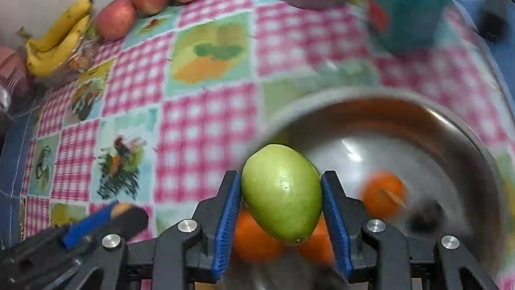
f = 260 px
* **the green fruit at pixel <280, 182> grasp width:** 35 millimeters
* **the green fruit at pixel <280, 182> camera range:** 107 millimeters
